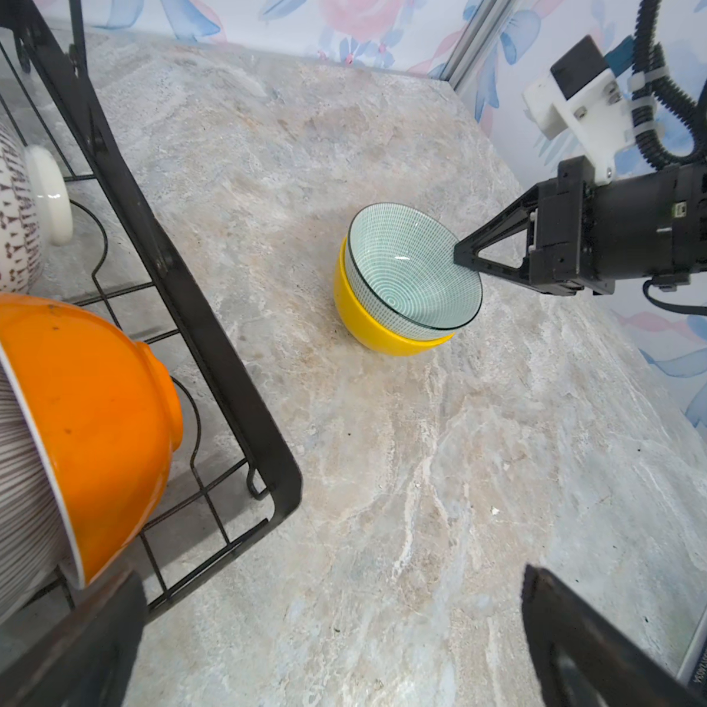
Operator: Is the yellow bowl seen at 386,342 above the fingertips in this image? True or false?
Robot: True
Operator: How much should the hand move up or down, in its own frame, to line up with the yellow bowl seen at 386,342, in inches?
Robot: Down by 1.4 in
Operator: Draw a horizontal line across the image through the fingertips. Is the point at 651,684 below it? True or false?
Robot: True
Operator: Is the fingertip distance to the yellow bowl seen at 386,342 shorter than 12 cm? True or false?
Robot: False
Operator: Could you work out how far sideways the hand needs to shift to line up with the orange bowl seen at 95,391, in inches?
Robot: Left by 3.2 in
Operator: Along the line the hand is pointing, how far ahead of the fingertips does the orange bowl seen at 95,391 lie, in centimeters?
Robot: 5.2 cm
